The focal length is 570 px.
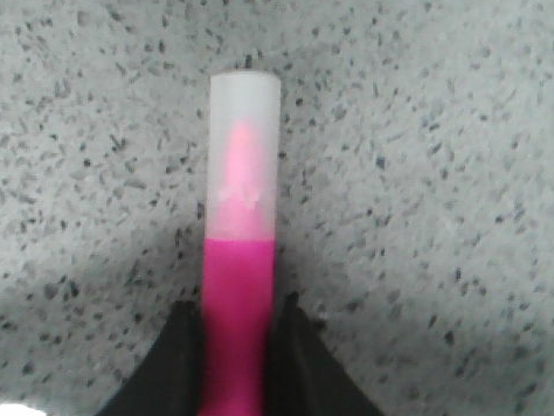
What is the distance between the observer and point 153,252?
0.13 metres

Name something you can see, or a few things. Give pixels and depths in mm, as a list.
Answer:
- barrel (239, 321): 104 mm

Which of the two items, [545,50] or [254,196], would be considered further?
[545,50]

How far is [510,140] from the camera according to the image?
13.5cm

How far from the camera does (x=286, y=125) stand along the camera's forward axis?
0.424 feet

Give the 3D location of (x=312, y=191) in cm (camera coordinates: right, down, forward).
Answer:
(0.8, -0.4, 13.0)

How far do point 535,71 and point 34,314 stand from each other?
12.5cm

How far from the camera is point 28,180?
12.3 cm

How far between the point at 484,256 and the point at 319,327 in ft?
0.13

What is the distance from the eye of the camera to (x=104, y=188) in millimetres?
125

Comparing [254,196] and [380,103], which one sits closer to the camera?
[254,196]

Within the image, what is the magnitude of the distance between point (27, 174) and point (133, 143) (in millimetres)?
24

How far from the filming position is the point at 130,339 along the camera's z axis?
126 mm

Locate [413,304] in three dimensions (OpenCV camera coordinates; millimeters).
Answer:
(31, 22, 134)

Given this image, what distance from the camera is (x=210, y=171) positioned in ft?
0.35

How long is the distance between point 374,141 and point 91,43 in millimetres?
67

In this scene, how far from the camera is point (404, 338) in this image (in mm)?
134
